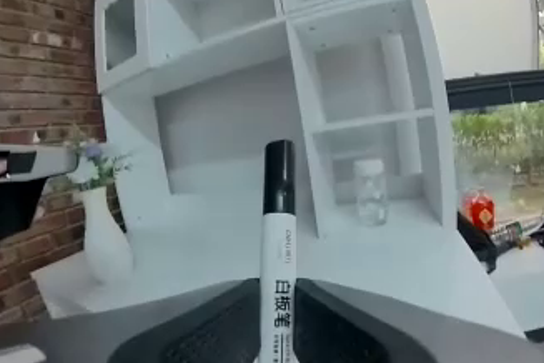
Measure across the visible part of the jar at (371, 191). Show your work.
Real span ≈ 14.9 cm
Opposite edges: (368, 158), (374, 225)
Apparent span = √((374 - 368)² + (225 - 158)²) = 67 px
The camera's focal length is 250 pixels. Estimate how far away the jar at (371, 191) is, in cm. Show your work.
Distance from the camera = focal length × real span / apparent span = 250 × 14.9 / 67 = 55.6 cm
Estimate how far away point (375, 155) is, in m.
0.80
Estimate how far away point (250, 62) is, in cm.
77.2
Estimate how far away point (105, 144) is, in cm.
47.0
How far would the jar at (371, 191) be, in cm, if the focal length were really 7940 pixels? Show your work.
Distance from the camera = focal length × real span / apparent span = 7940 × 14.9 / 67 = 1765.8 cm
